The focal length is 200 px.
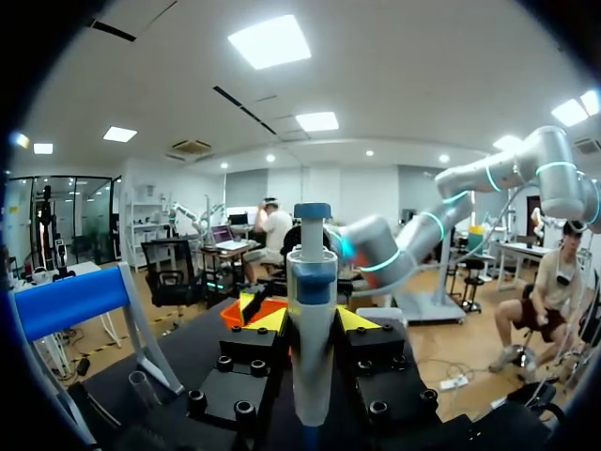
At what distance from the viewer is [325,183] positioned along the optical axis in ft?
17.078

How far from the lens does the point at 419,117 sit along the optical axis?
230.0 cm

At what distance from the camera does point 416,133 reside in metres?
2.892

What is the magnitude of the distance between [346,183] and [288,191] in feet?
5.344

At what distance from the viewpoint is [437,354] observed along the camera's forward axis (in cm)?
120.4

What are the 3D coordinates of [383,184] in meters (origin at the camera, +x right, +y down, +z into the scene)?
(1.945, -1.329, 4.915)

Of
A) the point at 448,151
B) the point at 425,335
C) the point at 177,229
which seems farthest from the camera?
the point at 177,229

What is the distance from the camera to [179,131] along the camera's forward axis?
255.7cm

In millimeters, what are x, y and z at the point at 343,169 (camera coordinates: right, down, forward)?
(895, -1760, 5133)

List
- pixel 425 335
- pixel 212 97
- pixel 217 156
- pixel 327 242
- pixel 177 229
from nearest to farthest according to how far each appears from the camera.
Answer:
pixel 327 242, pixel 425 335, pixel 212 97, pixel 217 156, pixel 177 229

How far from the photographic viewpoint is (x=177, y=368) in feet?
1.028

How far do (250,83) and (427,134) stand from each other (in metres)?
3.018

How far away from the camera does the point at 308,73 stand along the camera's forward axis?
161.2cm

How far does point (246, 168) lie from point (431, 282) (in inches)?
219.73

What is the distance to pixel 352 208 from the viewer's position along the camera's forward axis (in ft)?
16.903

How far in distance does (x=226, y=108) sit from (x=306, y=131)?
151.1 centimetres

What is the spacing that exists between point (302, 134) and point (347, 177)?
6.799 ft

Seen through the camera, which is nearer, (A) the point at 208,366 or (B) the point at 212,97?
(A) the point at 208,366

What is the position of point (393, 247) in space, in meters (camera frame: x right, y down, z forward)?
(0.182, 0.028, 0.407)

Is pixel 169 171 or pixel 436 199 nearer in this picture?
pixel 169 171

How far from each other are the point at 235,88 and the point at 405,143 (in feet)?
10.028

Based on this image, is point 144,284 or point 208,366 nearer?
point 208,366

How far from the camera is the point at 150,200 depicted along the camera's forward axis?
352.2 centimetres
